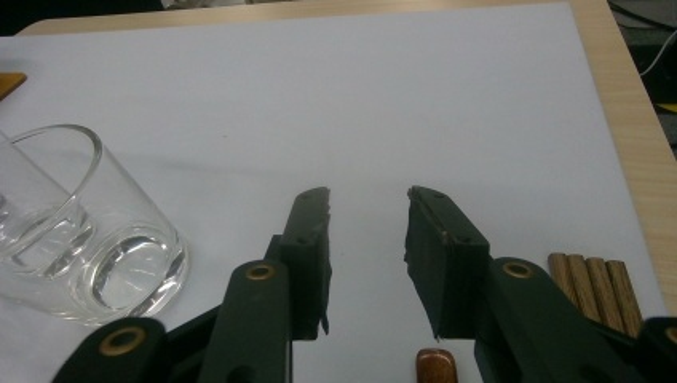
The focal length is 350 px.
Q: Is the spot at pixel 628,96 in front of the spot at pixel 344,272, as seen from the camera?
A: no
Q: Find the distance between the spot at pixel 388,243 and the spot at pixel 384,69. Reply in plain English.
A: I'd say 16.1 centimeters.
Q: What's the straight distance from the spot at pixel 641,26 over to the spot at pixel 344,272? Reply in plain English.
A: Roughly 180.0 centimeters in a straight line.
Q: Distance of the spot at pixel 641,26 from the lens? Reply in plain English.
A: Maybe 135.0 centimeters.
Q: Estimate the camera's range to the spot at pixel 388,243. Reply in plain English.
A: Approximately 18.8 centimeters.
